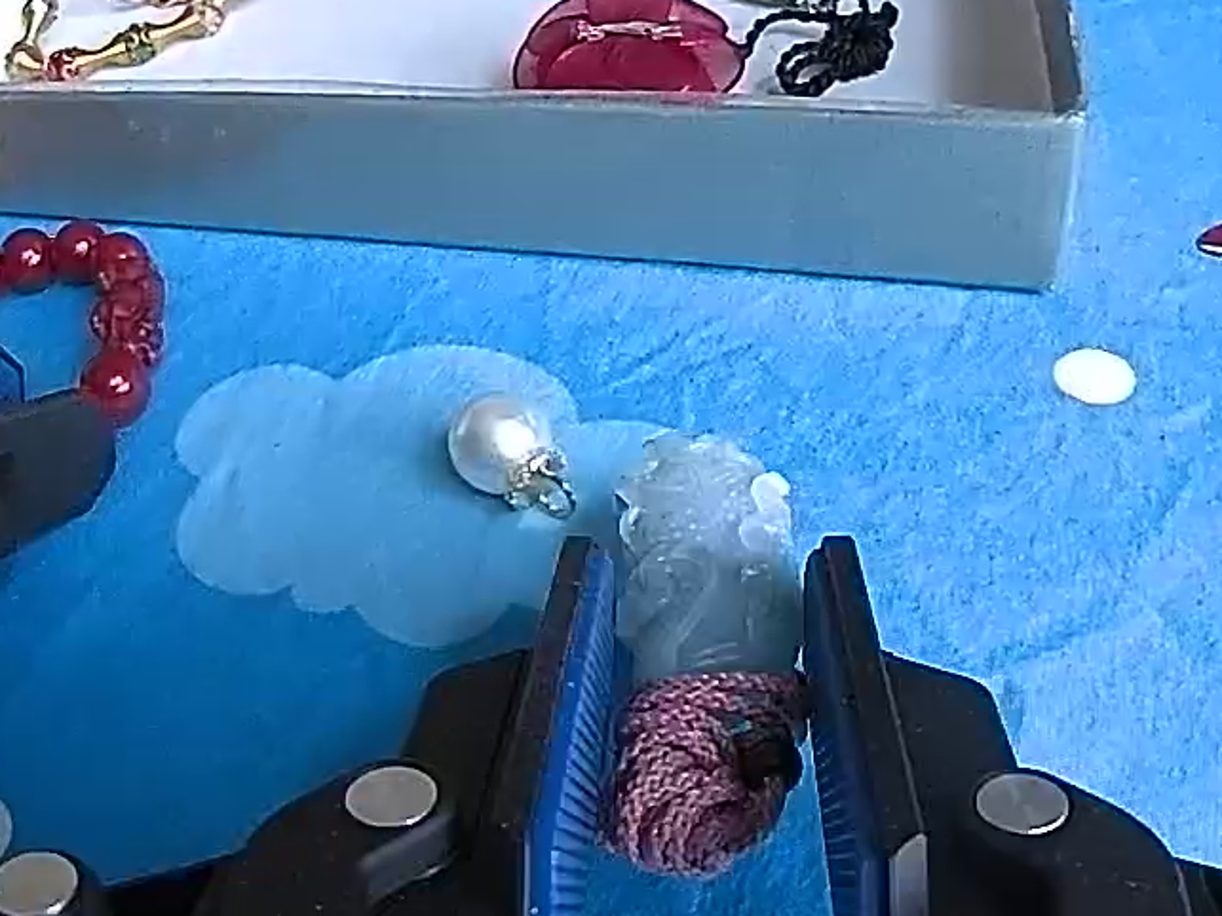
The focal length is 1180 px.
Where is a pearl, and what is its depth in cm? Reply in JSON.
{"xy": [508, 457], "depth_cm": 15.1}
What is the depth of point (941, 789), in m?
0.078
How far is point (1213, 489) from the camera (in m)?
0.152
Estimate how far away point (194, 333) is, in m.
0.188
